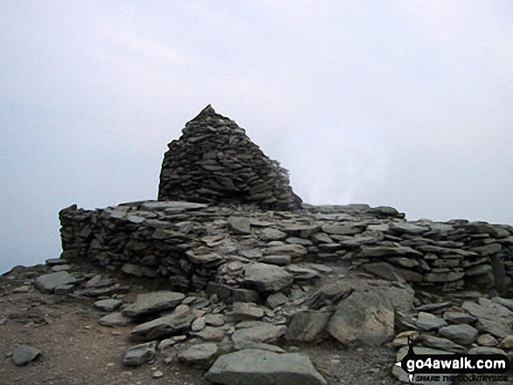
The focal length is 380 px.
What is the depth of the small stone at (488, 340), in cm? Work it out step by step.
Endpoints: (476, 340), (497, 340)
Physical size ≈ 30.1 cm
Size in pixels = 497 - 476 = 21 px
Distance from the camera = focal length * physical size / size in pixels = 380 * 30.1 / 21 = 544.7 cm
